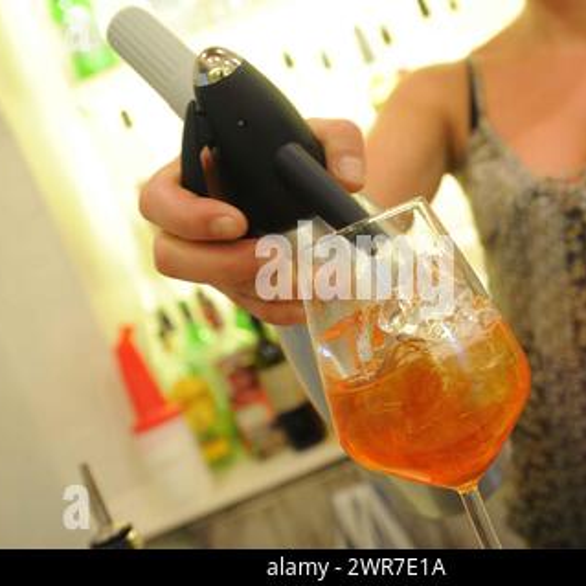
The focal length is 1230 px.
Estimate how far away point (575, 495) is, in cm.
116.0
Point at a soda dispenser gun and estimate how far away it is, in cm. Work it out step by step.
Location: (254, 173)
Edges: (136, 8), (449, 511)
Size in pixels = sqrt((449 - 136)**2 + (511 - 8)**2) = 592 px
Actual size ~ 30.2 cm
Depth = focal length * actual size / size in pixels = 1230 * 30.2 / 592 = 62.7 cm
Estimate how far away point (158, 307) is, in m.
1.756
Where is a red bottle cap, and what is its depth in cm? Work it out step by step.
Location: (142, 386)
Edges: (122, 327), (157, 425)
Size in pixels = sqrt((157 - 122)**2 + (425 - 327)**2) = 104 px
Actual size ~ 13.0 cm
Depth = focal length * actual size / size in pixels = 1230 * 13.0 / 104 = 153.8 cm
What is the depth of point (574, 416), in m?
1.134
